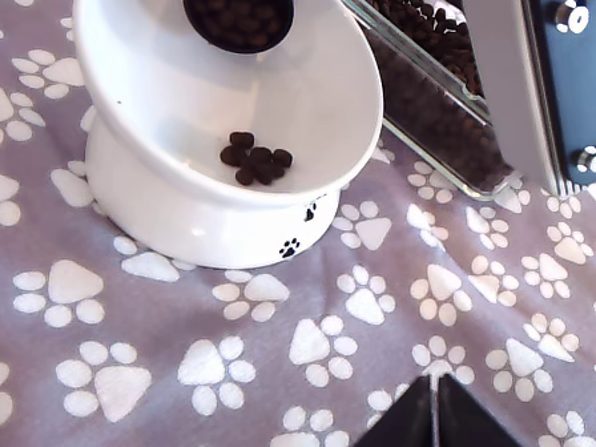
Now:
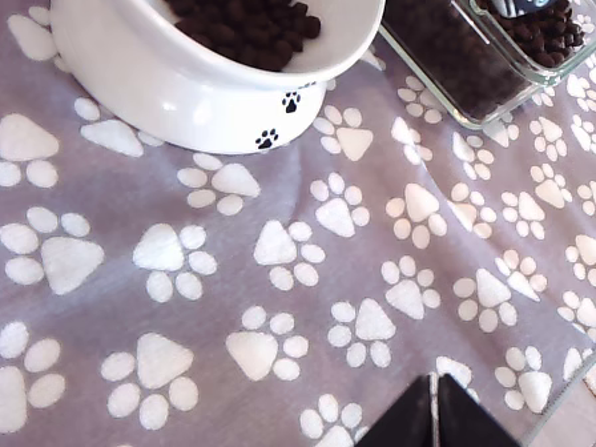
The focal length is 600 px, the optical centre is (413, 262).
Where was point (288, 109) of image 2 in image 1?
[306, 218]
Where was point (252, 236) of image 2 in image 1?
[286, 337]
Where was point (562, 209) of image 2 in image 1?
[584, 264]
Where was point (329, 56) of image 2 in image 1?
[338, 166]
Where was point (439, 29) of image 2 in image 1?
[439, 117]
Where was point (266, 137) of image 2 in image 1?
[289, 246]
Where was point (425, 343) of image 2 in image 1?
hidden
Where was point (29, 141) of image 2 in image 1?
[77, 283]
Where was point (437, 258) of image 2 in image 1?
[466, 333]
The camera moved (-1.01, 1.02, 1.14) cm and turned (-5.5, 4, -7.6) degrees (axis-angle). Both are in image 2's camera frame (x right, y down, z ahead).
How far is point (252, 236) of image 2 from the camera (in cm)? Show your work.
Same point in image 1: (286, 337)
Lens distortion: small
Corrected for the turn = (286, 337) rotated by (5.5, -4, 7.6) degrees = (237, 260)
Disparity in y = 260 - 236 = 24 px
Pixels from centre = 260 - 262 = -2 px
Depth = (focal length * move down - pixels from centre * move ahead) / disparity = (600 * 1.02 - (-2) * 1.14) / 24 = (612 - (-2.28)) / 24 = 614.28 / 24 = 25.6 cm
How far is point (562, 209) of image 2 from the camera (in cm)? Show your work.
Same point in image 1: (584, 264)
Lens distortion: small
Corrected for the turn = (584, 264) rotated by (5.5, -4, 7.6) degrees = (542, 226)
Disparity in x = 542 - 562 = -20 px
Pixels from centre = 542 - 413 = 129 px
Depth = (focal length * move right - pixels from centre * move ahead) / disparity = (600 * (-1.01) - 129 * 1.14) / (-20) = (-606 - 147.06) / (-20) = -753.06 / (-20) = 37.7 cm
